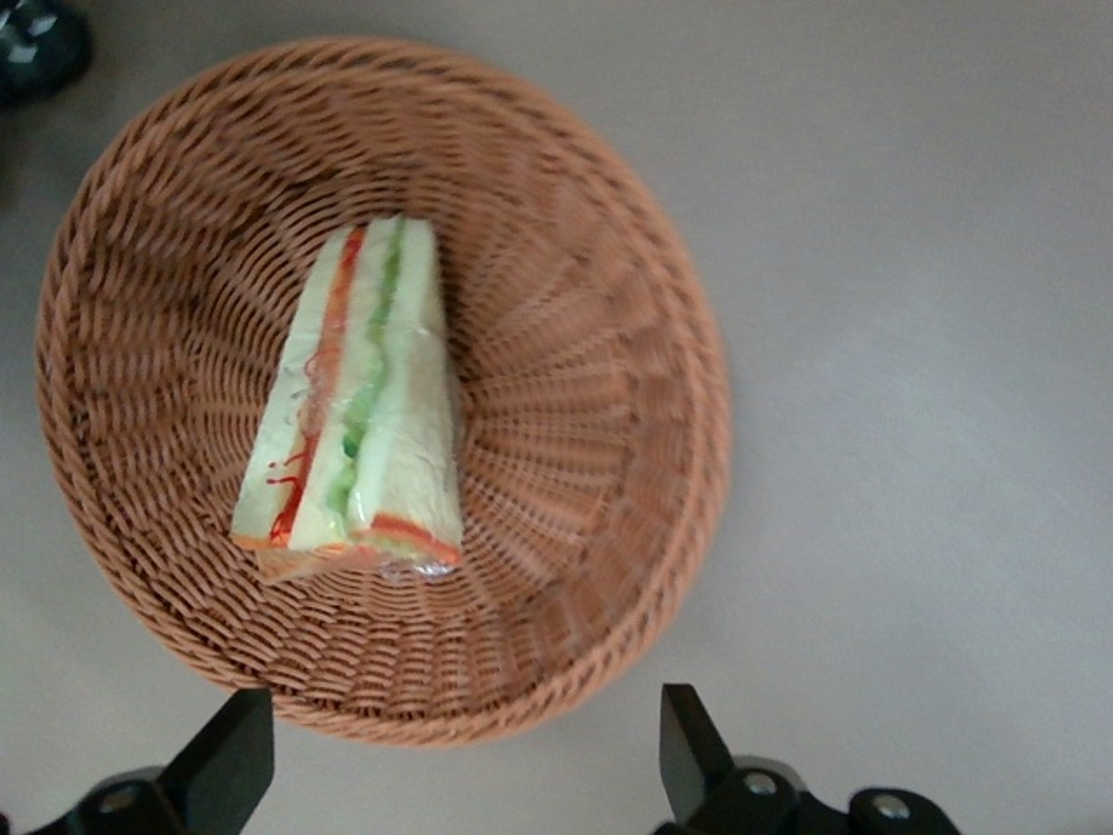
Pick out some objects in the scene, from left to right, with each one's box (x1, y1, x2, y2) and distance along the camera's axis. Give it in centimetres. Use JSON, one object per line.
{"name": "brown wicker basket", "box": [37, 40, 729, 745], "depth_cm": 29.9}
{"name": "wrapped sandwich", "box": [231, 217, 463, 581], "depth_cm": 22.4}

